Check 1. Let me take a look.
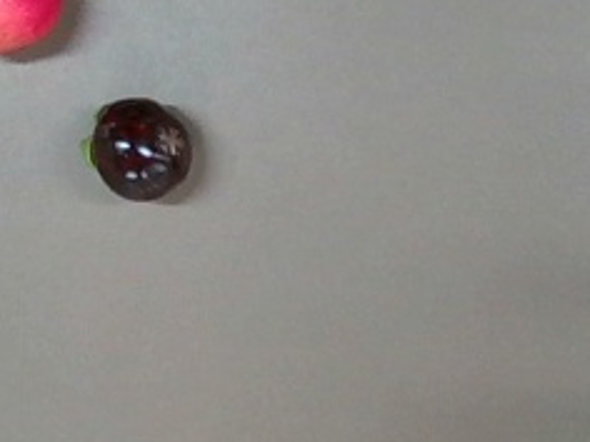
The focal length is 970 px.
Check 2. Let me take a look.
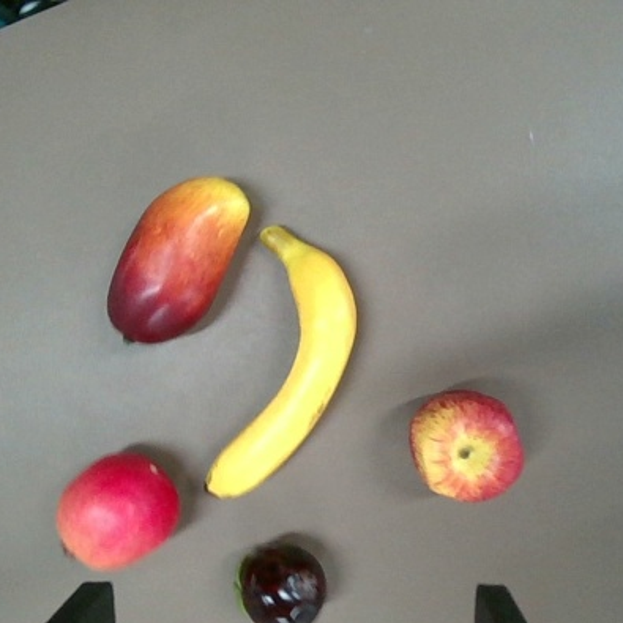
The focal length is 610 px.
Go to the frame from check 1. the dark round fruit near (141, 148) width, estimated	6 centimetres
